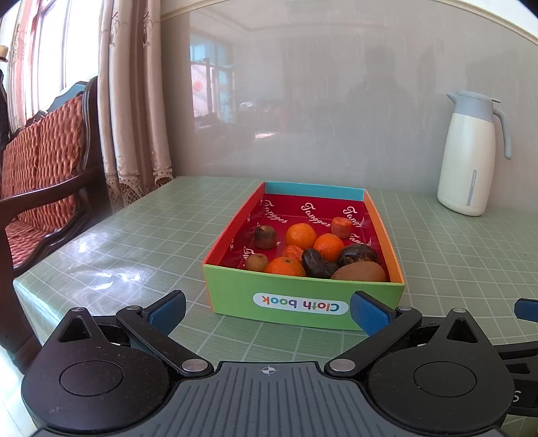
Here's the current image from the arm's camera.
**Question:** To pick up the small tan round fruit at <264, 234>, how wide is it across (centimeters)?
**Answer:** 2.9 cm

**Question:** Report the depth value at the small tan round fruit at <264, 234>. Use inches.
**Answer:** 12.6 in

